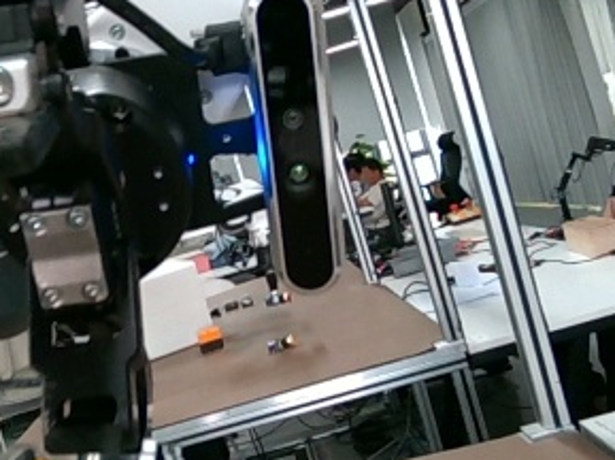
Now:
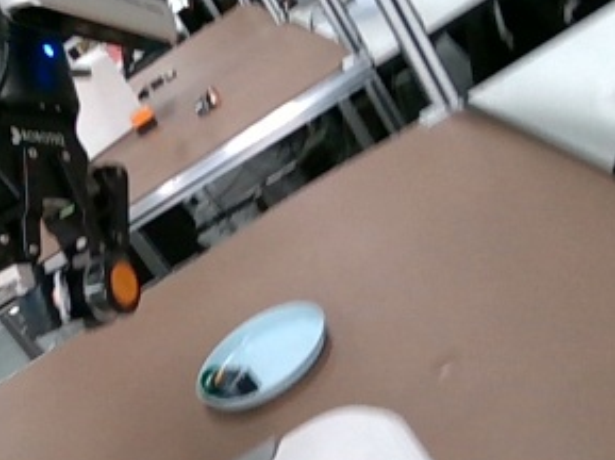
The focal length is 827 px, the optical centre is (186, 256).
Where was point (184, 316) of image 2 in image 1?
out of view
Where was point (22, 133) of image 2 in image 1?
moved
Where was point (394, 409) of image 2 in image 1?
out of view
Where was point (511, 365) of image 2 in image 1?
out of view
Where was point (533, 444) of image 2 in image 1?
out of view
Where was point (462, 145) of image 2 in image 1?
out of view
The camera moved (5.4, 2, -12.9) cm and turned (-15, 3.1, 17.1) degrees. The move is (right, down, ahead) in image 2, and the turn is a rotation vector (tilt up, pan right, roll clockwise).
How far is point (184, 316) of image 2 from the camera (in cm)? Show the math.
Match in image 1: out of view, so can't triangulate
Depth ≈ 135.5 cm
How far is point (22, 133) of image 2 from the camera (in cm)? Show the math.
Match in image 1: it moved, so can't triangulate
Depth ≈ 44.0 cm
